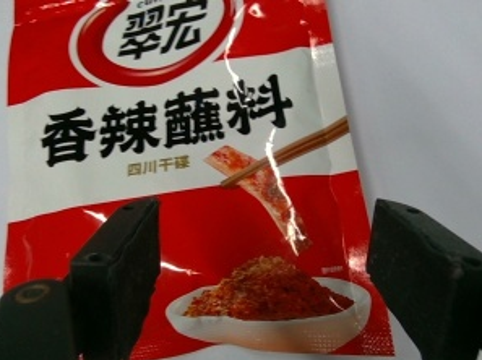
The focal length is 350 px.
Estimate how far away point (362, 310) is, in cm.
12.7
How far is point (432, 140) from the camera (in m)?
0.150
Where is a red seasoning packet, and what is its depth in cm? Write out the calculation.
Pixel: (166, 91)
Edges: (12, 180), (359, 180)
Size in the image = 359 - 12 = 347 px
Physical size ≈ 15.4 cm
Distance from the camera = focal length · physical size / size in the image = 350 · 15.4 / 347 = 15.5 cm
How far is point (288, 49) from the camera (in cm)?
15.4
